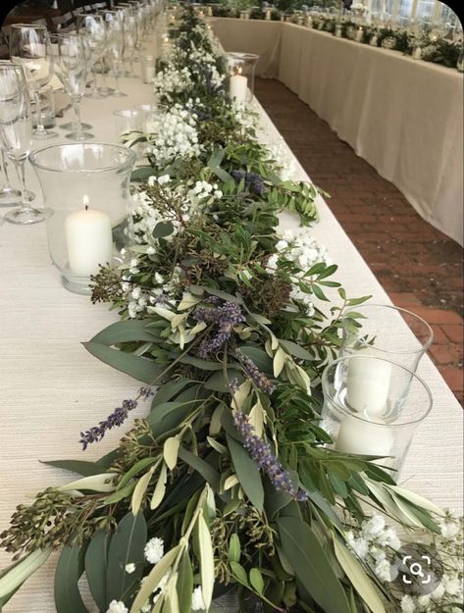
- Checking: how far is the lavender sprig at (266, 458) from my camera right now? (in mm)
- It's about 719 mm away.
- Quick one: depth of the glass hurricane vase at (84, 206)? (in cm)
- The glass hurricane vase at (84, 206) sits about 110.4 cm away.
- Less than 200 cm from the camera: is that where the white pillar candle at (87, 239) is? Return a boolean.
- true
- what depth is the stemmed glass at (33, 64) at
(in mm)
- Around 1531 mm.
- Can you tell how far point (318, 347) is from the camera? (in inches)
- I'd say 37.1 in.
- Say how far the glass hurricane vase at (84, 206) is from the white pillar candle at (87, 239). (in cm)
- Estimated: 5.1 cm.
